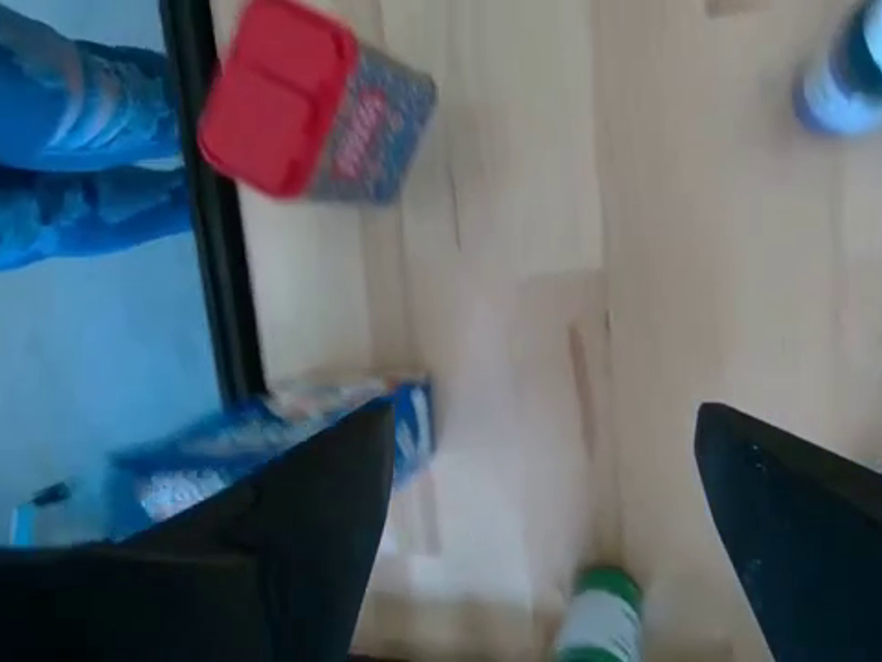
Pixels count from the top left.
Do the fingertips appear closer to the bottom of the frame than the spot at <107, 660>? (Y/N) N.
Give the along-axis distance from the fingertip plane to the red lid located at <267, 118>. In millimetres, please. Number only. 124
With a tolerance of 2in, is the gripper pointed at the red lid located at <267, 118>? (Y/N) N.
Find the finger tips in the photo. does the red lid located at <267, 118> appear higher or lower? Higher.
